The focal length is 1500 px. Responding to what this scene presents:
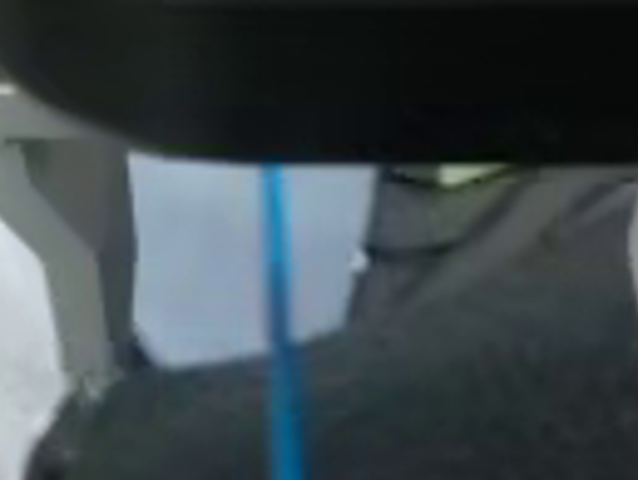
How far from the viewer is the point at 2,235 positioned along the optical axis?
2.618 ft

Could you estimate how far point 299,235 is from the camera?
1.130m

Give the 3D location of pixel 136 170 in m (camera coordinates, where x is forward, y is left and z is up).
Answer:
(0.957, 0.117, 0.044)

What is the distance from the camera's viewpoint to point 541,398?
2.415 feet

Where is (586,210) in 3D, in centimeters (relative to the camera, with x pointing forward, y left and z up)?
(116.5, -20.6, 2.3)

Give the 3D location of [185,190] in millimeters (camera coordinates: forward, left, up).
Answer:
(1001, 89, 33)

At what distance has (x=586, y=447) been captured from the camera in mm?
716

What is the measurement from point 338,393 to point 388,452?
0.058 m

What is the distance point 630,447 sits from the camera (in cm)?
71.0

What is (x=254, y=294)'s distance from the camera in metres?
1.040

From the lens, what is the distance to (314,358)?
33.09 inches

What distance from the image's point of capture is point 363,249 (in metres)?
1.229

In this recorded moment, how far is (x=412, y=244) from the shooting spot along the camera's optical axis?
1215 millimetres
